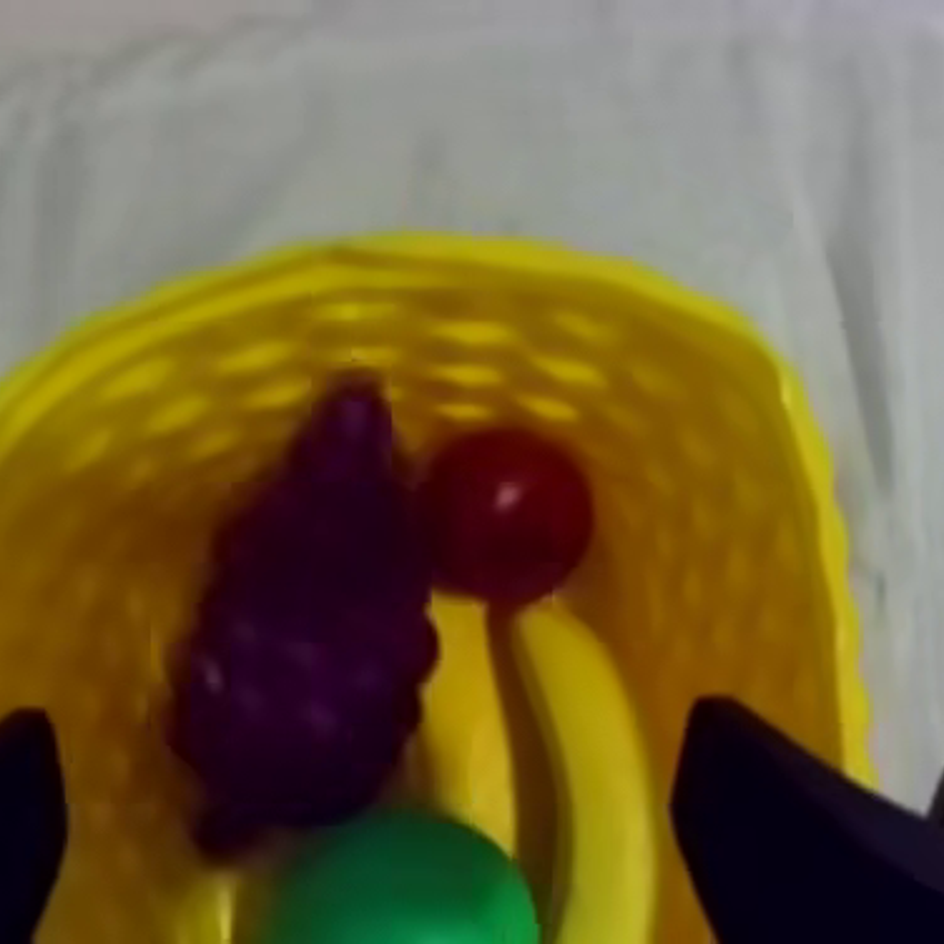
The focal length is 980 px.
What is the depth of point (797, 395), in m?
0.190
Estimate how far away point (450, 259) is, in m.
0.212
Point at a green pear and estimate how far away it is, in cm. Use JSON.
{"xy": [400, 887], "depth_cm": 23.0}
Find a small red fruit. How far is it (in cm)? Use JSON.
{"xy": [508, 510], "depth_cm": 26.6}
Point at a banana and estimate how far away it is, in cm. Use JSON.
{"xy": [586, 756], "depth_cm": 25.7}
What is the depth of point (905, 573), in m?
0.286
